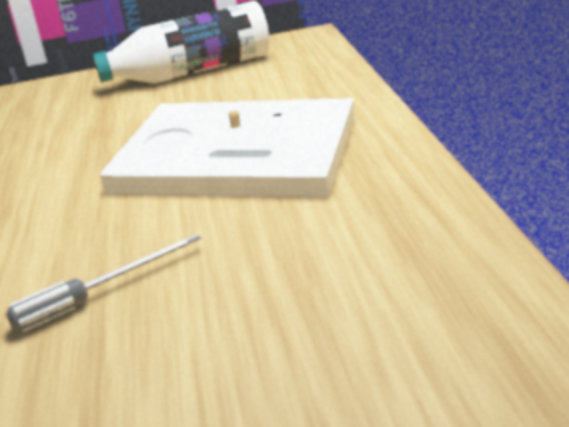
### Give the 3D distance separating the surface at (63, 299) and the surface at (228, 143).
8in

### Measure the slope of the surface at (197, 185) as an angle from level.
90 deg

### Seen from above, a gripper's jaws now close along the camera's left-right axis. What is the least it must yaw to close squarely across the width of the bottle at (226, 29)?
73 deg

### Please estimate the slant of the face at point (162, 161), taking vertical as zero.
90 deg

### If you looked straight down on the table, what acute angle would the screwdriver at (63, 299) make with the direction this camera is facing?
60 deg

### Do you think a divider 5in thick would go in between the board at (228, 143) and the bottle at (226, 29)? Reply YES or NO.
NO

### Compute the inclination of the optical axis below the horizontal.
31 deg

